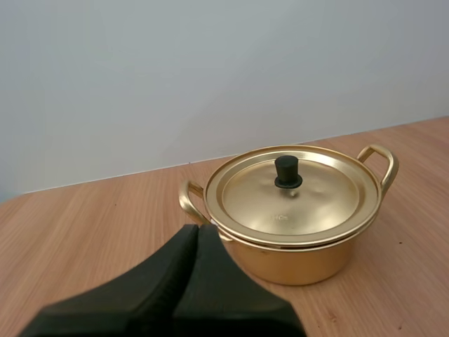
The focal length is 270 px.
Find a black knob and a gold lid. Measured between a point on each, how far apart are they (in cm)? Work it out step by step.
Black knob: at (287, 179), depth ≈ 26.3 cm
Gold lid: at (337, 198), depth ≈ 25.0 cm
Difference in the image plane ≈ 4.6 cm
Depth difference = 26.3 - 25.0 = 1.3 cm
Distance = sqrt(difference in the image plane^2 + depth difference^2) = sqrt(4.6^2 + 1.3^2) = 4.8 cm
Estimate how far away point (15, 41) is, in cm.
37.6
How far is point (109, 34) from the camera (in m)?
0.389
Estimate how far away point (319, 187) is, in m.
0.264
